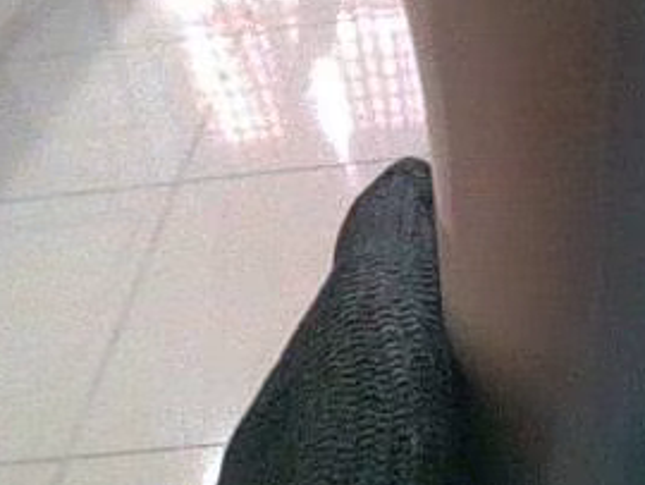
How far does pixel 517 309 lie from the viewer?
0.060 metres

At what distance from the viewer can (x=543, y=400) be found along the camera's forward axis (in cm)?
6.4

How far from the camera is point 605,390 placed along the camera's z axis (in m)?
0.063

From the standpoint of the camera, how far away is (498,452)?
0.069 meters

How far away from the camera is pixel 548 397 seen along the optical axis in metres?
0.064

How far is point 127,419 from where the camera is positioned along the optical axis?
1.164 m

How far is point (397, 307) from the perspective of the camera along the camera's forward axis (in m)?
0.071

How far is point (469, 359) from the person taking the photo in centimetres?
6.7
